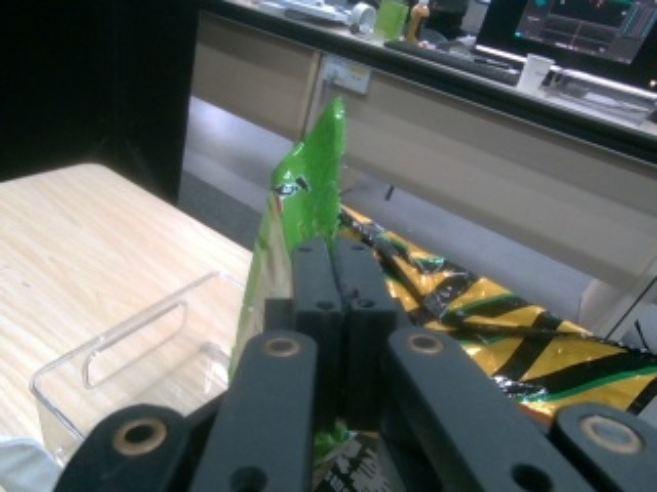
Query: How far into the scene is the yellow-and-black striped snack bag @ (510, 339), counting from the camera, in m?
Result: Approximately 0.188 m.
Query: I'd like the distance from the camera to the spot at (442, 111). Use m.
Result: Approximately 1.435 m.
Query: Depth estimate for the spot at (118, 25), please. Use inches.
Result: Approximately 48.2 in.
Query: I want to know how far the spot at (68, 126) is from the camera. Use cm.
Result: Approximately 128.9 cm.
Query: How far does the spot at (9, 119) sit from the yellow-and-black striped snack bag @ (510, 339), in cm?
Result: Approximately 138.9 cm.
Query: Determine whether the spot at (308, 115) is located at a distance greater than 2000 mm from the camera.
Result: No.
